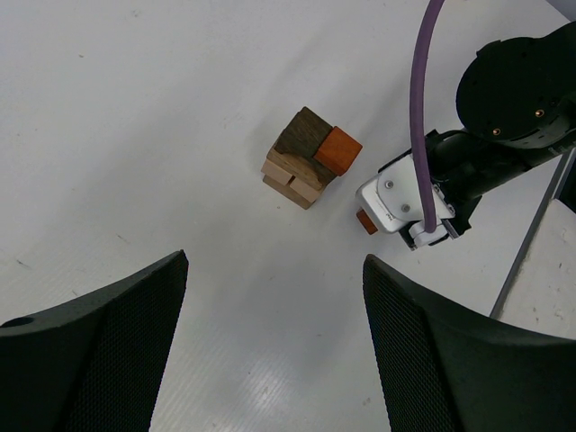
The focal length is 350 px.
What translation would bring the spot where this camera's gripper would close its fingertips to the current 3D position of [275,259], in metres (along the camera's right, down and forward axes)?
(-0.006, 0.026, 0.226)

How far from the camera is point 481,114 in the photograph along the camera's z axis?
208 mm

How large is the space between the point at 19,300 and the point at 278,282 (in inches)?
9.36

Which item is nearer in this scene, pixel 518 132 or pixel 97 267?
pixel 518 132

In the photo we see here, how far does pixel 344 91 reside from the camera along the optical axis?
17.70 inches

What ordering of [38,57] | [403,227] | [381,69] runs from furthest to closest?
[381,69] → [38,57] → [403,227]

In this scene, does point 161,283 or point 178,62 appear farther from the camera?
point 178,62

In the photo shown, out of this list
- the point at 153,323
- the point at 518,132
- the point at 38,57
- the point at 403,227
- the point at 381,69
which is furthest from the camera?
the point at 381,69

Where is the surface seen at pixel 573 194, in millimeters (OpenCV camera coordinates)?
(406, -33, 492)

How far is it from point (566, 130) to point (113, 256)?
0.371 m

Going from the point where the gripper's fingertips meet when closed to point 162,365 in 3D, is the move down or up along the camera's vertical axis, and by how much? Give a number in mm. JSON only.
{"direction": "down", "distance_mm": 34}

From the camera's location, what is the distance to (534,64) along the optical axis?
0.614 feet

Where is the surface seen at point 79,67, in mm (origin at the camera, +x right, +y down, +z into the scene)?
(-223, -163, 375)

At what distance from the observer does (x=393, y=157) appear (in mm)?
443

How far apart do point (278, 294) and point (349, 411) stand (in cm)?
13.9

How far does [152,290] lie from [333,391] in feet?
0.992

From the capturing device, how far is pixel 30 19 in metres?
0.374

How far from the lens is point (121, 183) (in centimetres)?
35.6

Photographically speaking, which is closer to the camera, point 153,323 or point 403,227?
point 153,323

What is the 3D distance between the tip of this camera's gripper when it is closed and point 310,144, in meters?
0.159

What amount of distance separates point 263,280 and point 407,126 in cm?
27.5

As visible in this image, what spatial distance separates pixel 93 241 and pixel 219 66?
242 mm

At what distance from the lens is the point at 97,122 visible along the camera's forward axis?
36.5 centimetres

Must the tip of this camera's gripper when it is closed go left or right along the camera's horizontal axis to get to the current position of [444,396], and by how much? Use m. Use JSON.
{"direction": "right", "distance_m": 0.038}

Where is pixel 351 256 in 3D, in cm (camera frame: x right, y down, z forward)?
(7.3, 4.3, 39.7)

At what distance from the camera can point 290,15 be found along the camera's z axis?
0.458m

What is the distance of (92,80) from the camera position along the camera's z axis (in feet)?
1.228
